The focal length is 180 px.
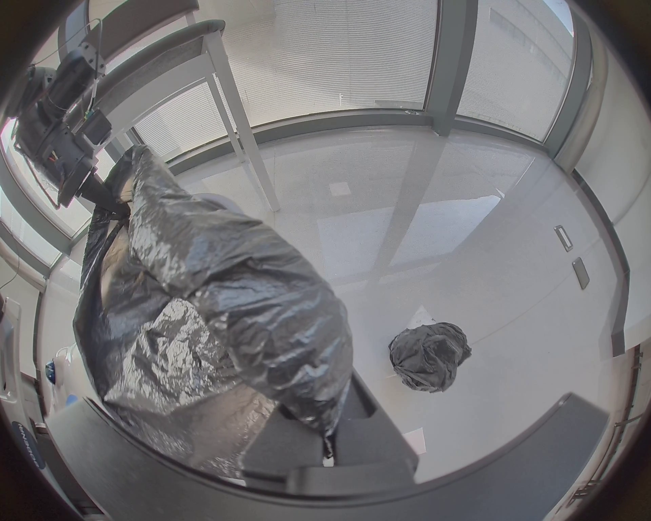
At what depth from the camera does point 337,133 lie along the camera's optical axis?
661 millimetres

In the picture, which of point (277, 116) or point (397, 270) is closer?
point (397, 270)

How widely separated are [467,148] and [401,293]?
2.720 feet

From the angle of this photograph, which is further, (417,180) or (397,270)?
(417,180)

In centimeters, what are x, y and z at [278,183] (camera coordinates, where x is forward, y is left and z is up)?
(52.5, 14.7, 24.7)

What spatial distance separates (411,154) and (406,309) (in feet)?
1.887

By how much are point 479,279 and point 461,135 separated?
85.9 centimetres

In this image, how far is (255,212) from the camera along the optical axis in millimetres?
476

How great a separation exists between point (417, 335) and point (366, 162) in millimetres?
553

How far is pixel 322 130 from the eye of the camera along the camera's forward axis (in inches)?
25.99

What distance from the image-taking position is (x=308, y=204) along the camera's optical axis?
46.8 centimetres

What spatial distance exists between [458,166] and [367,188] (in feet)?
1.366

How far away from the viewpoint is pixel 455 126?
0.652 metres

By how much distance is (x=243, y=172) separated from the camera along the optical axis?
1.917 feet

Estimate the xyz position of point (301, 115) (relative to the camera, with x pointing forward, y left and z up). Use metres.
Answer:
(0.652, 0.105, 0.659)

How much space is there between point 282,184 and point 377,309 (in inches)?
17.95

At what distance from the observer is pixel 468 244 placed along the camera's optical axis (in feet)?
1.213

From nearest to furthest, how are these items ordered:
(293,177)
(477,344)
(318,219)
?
(477,344)
(318,219)
(293,177)

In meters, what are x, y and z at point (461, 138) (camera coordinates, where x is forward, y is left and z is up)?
(0.634, -0.694, 0.619)

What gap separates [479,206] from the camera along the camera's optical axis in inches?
16.72

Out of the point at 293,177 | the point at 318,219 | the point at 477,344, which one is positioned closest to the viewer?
the point at 477,344

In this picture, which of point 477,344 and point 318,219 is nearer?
point 477,344

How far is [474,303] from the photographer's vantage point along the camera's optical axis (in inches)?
11.99
